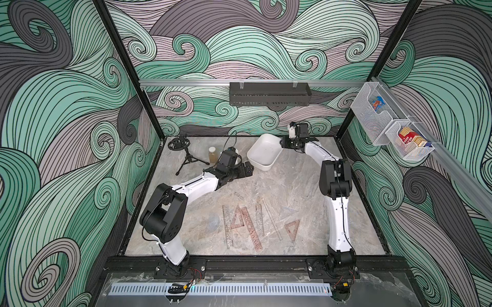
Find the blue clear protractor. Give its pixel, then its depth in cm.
(213, 220), 88.3 cm
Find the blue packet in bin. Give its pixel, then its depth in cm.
(379, 101), 85.1 cm
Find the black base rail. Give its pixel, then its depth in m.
(114, 264), 0.763 m
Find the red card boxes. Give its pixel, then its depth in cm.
(407, 134), 67.8 cm
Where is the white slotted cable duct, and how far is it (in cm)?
(315, 288), 71.2 cm
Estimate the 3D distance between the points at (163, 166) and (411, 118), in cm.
118.7
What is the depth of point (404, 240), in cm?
78.1
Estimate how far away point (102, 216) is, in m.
0.750
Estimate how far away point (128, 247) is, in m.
0.805
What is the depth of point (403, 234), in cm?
78.3
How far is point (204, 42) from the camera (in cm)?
84.5
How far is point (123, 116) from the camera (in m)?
0.881
